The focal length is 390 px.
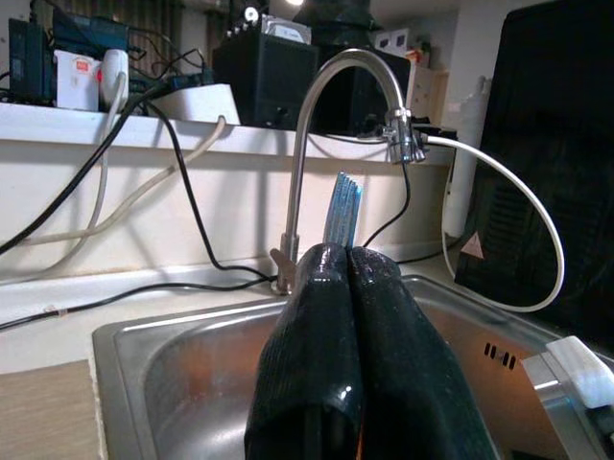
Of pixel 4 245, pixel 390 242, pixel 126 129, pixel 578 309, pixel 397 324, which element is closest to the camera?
pixel 397 324

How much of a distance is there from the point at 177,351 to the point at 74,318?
0.14 meters

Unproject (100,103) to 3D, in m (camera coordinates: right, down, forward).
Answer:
(-0.258, -0.156, 0.472)

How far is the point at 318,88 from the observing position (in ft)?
1.63

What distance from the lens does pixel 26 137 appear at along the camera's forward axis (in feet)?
1.33

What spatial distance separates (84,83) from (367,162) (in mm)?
444

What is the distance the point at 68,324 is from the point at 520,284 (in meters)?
0.63

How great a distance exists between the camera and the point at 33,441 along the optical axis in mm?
293

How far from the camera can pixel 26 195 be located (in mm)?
431

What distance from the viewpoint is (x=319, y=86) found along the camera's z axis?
495 mm

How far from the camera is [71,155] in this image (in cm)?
44.8

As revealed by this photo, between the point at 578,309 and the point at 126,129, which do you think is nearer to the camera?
the point at 126,129

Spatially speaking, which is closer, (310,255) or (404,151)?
(310,255)

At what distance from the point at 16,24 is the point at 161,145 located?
0.626 feet

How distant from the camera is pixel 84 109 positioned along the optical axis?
46.8 centimetres

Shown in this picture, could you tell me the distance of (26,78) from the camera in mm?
437

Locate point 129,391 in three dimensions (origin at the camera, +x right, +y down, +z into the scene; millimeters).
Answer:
(-167, 150, 358)

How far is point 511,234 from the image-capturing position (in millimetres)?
611

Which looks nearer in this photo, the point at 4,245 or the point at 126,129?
the point at 4,245

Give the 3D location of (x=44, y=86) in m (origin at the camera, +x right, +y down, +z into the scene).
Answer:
(-0.308, -0.166, 0.446)

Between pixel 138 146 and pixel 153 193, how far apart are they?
2.84 inches

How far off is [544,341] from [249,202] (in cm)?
46.5

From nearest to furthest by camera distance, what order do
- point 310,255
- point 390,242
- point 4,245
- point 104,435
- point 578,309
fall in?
point 310,255 → point 104,435 → point 4,245 → point 578,309 → point 390,242
